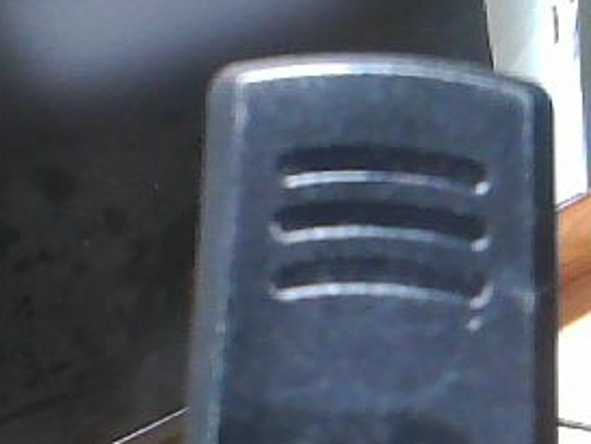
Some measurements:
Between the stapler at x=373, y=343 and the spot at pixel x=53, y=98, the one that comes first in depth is the stapler at x=373, y=343.
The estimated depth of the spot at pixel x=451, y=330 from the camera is 0.087 metres.
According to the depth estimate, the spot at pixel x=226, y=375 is 0.086 metres from the camera.
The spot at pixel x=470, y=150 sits 0.093 metres from the camera.
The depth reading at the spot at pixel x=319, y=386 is 0.085 metres.
